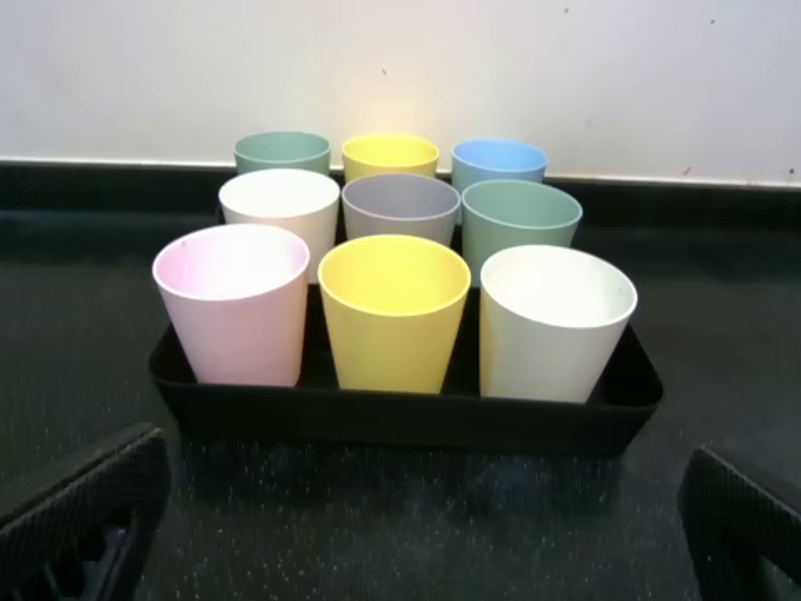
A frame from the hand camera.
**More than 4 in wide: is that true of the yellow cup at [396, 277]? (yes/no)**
no

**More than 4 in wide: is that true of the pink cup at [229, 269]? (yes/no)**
no

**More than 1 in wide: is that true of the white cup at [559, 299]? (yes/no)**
yes

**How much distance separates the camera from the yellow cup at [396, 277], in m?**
0.302 m

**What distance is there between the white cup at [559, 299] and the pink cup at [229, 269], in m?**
0.183 m

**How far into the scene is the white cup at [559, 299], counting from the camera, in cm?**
29.7 cm

